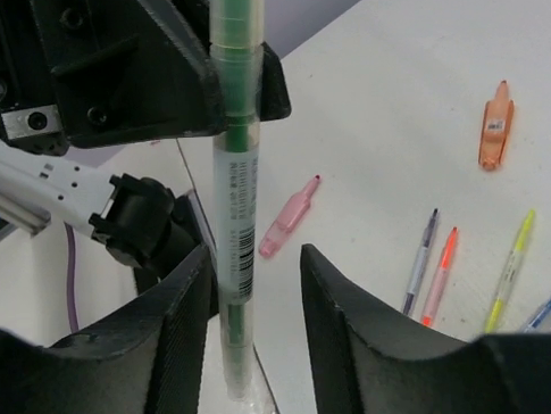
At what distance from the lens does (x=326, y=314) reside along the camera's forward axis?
9.9cm

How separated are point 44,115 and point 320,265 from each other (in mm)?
99

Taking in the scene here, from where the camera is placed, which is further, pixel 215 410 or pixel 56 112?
pixel 215 410

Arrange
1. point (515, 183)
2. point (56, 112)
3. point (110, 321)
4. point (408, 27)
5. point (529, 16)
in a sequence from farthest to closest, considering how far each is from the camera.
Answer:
point (408, 27) > point (529, 16) > point (515, 183) > point (56, 112) > point (110, 321)

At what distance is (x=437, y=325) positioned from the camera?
40.0cm

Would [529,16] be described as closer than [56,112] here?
No

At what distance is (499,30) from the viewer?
1.745 ft

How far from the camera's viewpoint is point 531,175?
1.401 ft

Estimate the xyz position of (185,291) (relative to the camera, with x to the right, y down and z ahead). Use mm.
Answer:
(-21, 19, 103)

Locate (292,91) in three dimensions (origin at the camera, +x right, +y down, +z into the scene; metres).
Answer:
(0.025, -0.170, 0.654)

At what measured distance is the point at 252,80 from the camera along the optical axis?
9.5 cm

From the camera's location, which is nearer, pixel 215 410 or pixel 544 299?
pixel 544 299

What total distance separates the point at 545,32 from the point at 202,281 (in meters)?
0.539

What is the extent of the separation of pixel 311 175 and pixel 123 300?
29.8cm

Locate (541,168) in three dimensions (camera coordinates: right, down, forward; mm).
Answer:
(251, -36, 426)

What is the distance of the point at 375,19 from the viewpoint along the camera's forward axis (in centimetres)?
64.7

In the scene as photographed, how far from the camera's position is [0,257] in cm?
78.8

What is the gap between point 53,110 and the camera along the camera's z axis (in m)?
0.138

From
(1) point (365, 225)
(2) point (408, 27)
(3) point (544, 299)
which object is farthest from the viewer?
(2) point (408, 27)

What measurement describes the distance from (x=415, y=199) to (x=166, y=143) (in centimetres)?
42.3

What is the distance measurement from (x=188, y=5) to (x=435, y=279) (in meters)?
0.367

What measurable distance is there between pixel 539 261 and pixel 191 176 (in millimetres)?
452

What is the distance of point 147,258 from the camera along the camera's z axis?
49.3 centimetres
